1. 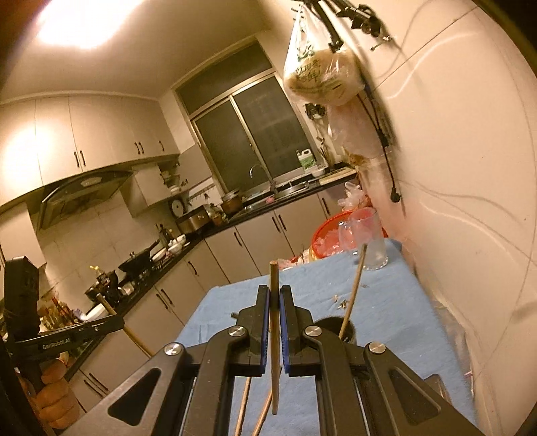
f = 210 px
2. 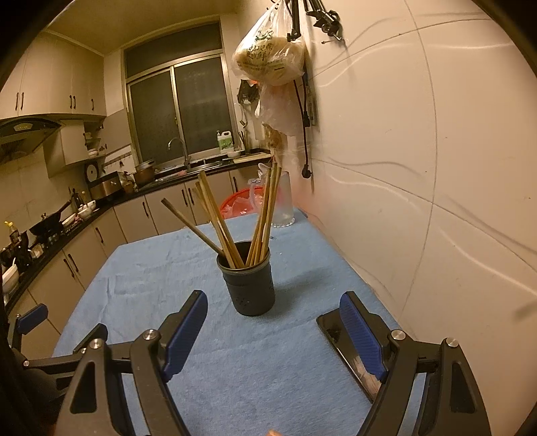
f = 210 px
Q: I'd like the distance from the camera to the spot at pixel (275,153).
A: 1330 mm
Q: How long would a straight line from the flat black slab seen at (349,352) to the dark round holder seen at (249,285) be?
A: 169 mm
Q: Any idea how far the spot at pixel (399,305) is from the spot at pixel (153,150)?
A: 2388 mm
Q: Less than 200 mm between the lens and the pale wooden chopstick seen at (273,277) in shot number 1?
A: Yes
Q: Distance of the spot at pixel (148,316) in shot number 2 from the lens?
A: 330 mm
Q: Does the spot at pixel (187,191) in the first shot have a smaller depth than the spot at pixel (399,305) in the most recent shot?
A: No
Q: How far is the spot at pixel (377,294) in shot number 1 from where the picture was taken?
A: 410 mm
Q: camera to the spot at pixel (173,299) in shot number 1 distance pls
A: 1300 mm
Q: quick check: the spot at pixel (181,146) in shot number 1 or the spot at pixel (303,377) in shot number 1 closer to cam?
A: The spot at pixel (303,377) in shot number 1
